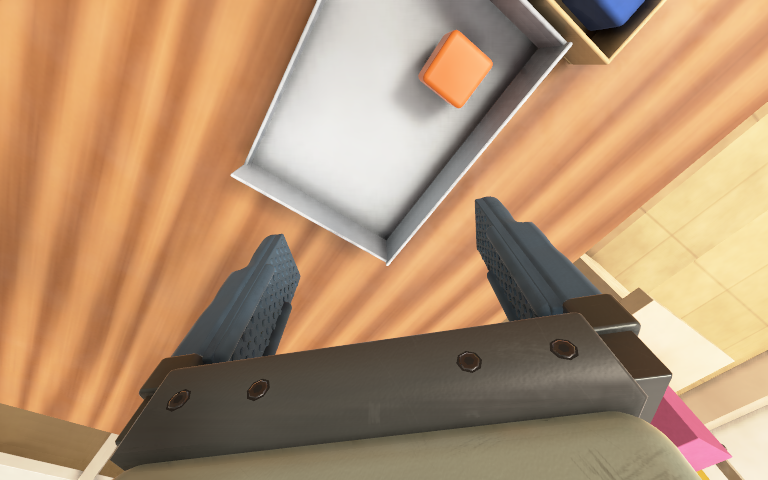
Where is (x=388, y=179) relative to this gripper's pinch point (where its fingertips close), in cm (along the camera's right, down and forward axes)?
(0.6, -5.9, 13.9)

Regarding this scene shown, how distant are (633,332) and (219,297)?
125 mm

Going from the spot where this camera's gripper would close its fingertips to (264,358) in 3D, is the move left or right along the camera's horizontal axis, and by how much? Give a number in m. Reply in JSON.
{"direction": "left", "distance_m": 0.026}

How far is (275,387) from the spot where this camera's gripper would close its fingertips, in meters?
0.099

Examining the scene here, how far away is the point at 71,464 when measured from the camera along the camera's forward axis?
1.162 meters

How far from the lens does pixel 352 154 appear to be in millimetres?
280

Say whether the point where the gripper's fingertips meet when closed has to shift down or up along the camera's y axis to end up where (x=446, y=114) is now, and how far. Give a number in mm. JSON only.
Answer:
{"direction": "up", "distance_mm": 111}

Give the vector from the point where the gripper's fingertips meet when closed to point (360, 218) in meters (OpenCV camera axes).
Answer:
(-0.023, -0.023, 0.161)

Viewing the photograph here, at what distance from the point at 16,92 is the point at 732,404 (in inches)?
115.84

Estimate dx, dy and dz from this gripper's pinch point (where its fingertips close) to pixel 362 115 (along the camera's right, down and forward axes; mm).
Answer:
(-18, -110, 110)

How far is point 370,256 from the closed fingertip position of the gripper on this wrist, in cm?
19.3

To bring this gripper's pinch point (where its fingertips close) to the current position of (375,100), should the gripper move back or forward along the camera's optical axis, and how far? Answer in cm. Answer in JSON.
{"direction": "forward", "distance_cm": 10.4}

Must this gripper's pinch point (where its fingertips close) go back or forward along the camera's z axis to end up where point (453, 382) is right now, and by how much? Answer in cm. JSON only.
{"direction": "back", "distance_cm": 9.8}

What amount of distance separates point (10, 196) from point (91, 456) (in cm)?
151.5

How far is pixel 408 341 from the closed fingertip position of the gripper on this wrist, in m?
0.091

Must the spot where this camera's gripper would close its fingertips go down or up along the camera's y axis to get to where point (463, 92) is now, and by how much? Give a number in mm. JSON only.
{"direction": "up", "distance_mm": 109}

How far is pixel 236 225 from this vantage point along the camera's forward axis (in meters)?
0.323

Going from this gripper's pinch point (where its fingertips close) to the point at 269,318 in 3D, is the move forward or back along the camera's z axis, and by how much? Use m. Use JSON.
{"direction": "back", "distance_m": 0.032}

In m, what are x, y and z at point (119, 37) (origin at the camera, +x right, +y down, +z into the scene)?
(-0.210, -0.161, 0.237)

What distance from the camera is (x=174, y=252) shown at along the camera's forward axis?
1.115 ft
